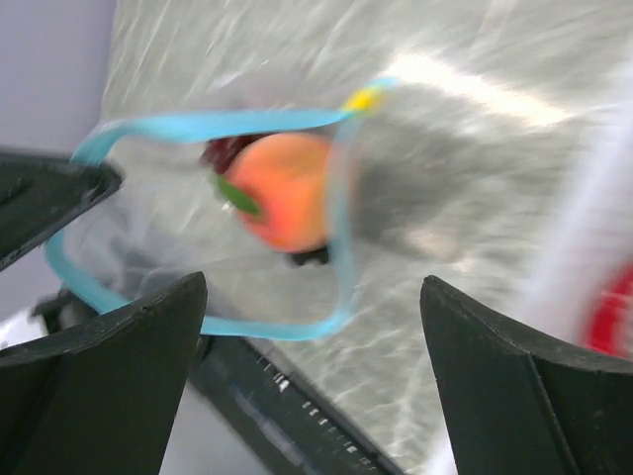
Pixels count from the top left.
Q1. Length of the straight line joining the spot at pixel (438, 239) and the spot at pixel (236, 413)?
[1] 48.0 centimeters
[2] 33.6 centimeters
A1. 2

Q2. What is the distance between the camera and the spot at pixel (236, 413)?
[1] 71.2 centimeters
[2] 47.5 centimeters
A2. 2

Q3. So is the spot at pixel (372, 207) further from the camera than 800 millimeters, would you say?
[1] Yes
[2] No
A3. 2

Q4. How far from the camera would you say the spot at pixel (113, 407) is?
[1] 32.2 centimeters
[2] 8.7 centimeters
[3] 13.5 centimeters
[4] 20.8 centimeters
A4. 2

